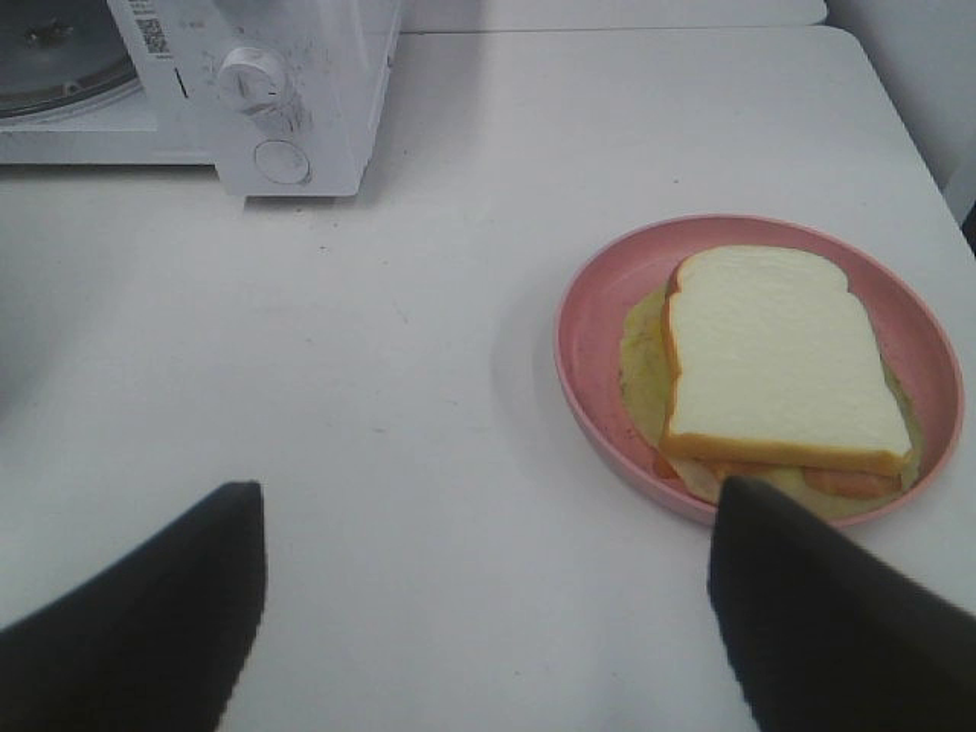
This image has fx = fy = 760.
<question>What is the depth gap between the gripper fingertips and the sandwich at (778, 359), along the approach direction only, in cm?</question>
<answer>approximately 24.7 centimetres</answer>
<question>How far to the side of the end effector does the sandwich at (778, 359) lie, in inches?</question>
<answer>5.9 inches to the right</answer>
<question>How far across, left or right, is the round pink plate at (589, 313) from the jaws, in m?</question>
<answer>0.068 metres to the right</answer>
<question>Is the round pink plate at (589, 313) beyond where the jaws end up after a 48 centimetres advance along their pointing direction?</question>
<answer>nope</answer>
